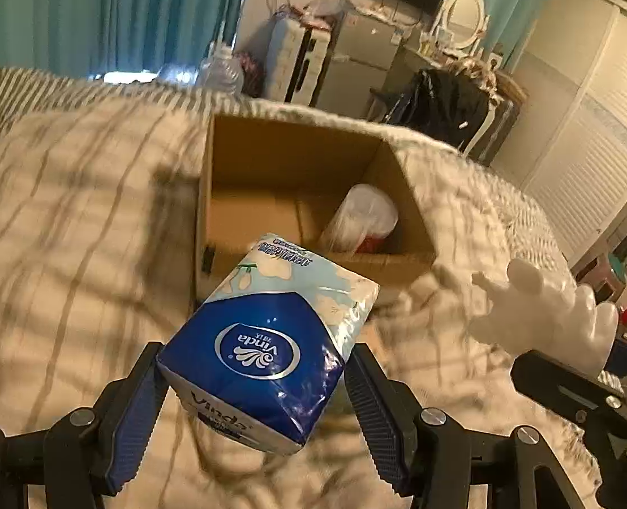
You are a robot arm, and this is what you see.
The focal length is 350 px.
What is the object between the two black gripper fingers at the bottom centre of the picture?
A blue and white Vinda tissue pack
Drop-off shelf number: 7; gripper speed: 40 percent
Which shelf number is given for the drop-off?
The drop-off shelf number is 7.
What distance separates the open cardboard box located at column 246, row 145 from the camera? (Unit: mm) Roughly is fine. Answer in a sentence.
From where the picture was taken, the open cardboard box located at column 246, row 145 is about 390 mm away.
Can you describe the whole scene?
A black gripper holds a blue and white tissue pack above a bed with a plaid cover. An open cardboard box with a clear container inside sits on the bed, and a white hand-shaped object is at the right. Behind the bed are teal curtains, a suitcase, a round mirror and white cupboard doors.
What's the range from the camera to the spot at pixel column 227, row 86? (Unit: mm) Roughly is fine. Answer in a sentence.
The spot at pixel column 227, row 86 lies at roughly 1663 mm from the camera.
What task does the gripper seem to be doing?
Moving a tissue pack into or out of a box
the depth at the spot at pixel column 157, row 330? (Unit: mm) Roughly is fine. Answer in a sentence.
The photo places the spot at pixel column 157, row 330 at a depth of 263 mm.
